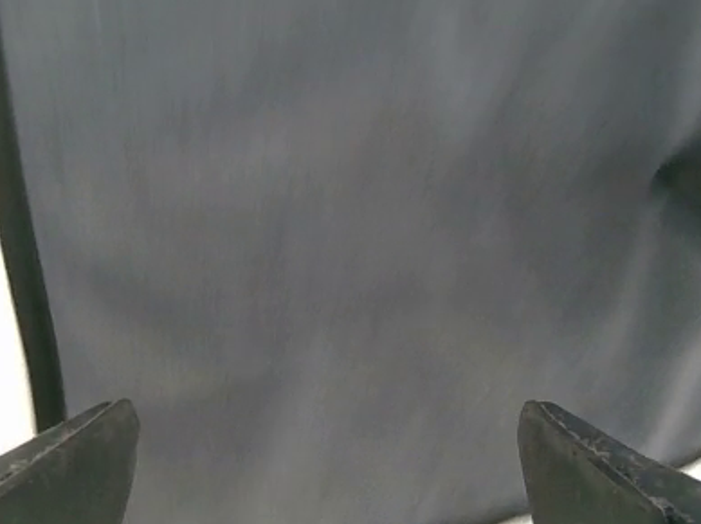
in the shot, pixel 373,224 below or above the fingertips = above
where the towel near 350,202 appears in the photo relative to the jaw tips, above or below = above
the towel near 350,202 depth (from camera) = 23.5 cm
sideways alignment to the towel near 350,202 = 0.5 cm to the right
